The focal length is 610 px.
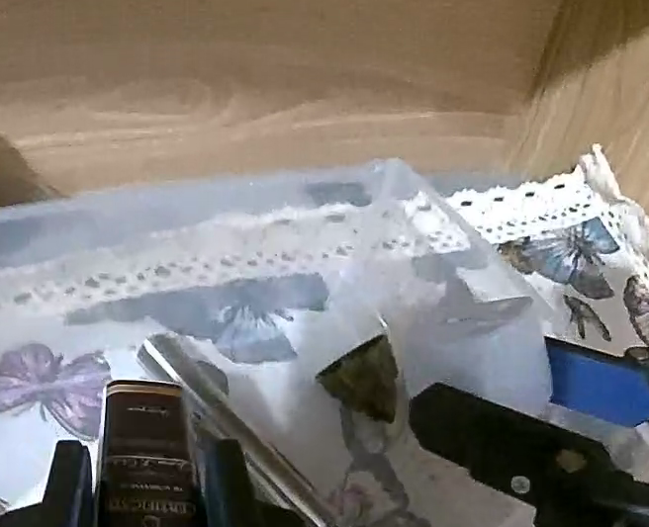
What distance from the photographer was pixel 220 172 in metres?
0.35

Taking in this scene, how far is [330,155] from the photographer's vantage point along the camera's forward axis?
394 mm

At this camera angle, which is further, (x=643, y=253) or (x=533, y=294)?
(x=643, y=253)

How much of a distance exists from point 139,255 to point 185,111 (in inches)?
4.00

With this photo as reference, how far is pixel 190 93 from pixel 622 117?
11.58 inches

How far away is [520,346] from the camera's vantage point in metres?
0.18

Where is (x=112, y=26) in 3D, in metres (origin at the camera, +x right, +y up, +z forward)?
(-0.096, 0.117, 0.265)

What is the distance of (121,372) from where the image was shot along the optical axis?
22.2 centimetres

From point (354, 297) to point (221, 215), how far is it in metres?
0.08

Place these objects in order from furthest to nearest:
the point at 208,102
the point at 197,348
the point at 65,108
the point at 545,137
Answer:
1. the point at 545,137
2. the point at 208,102
3. the point at 65,108
4. the point at 197,348

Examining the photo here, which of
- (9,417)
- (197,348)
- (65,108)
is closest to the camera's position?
(9,417)

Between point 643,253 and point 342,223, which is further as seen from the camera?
point 643,253

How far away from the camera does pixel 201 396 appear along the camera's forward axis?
0.21 m

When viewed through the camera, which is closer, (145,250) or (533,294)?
(533,294)

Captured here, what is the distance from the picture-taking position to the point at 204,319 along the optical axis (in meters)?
0.26

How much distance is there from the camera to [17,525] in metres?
0.08

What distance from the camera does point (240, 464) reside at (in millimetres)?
107

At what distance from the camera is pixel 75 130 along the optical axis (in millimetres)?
288

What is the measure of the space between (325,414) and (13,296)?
135 millimetres

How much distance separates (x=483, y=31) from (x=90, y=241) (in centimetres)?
30.9

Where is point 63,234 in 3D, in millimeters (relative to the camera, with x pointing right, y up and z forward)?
(-90, 11, 198)

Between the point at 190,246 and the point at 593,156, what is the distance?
0.29m

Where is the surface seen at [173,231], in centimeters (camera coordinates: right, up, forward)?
(-6.4, 1.4, 25.2)
